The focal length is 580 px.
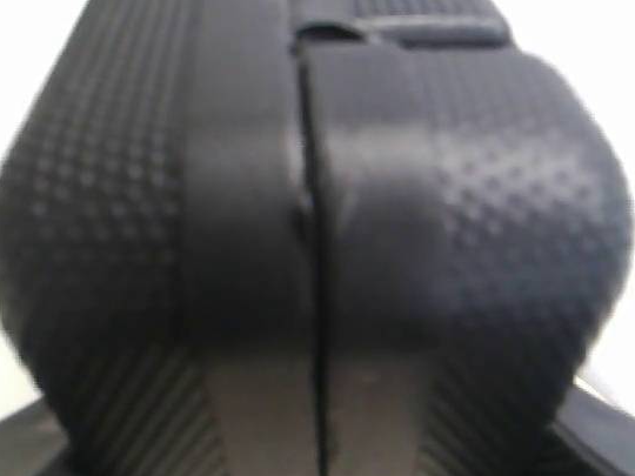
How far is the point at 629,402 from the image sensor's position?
0.39 m

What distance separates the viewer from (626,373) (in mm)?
396

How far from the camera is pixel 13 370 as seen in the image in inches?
8.46

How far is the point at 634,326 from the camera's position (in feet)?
1.24
